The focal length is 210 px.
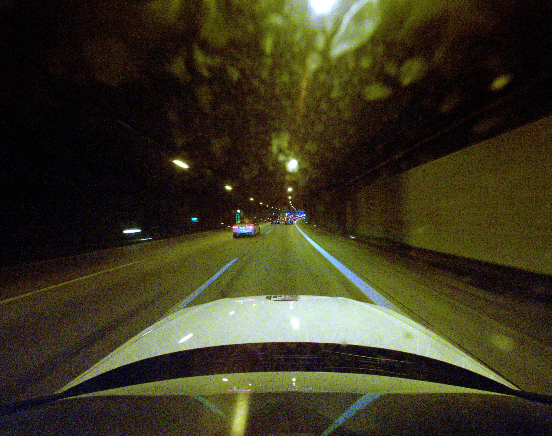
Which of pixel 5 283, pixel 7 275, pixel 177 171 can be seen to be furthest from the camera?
pixel 177 171

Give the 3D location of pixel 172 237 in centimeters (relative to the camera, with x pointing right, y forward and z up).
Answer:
(-873, 1675, -169)

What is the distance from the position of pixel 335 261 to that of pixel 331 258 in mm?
619

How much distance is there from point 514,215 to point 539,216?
49 centimetres

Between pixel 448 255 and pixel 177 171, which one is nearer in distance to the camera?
pixel 448 255

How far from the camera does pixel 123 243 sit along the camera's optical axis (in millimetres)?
12278

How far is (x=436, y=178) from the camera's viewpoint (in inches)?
285

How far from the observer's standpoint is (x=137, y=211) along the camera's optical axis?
1504 centimetres

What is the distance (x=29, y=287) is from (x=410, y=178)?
40.4 feet

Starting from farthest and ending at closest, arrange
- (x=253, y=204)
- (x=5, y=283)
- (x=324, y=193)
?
(x=253, y=204)
(x=324, y=193)
(x=5, y=283)

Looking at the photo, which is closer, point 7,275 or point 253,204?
point 7,275

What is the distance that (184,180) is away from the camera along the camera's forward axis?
718 inches

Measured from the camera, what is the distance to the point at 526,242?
464cm

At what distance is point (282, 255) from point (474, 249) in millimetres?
6070

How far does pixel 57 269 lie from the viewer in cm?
633

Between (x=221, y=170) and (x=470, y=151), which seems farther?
(x=221, y=170)

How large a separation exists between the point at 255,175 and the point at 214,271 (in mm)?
15355

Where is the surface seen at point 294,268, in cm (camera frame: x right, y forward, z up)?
(45, 627, -155)

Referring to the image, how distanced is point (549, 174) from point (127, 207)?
18.8 metres

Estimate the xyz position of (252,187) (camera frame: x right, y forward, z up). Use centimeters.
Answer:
(-332, 2531, 361)

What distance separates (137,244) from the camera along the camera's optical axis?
12.7 m

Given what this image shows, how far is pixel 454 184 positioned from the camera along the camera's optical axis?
21.3 feet

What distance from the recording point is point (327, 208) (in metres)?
26.4
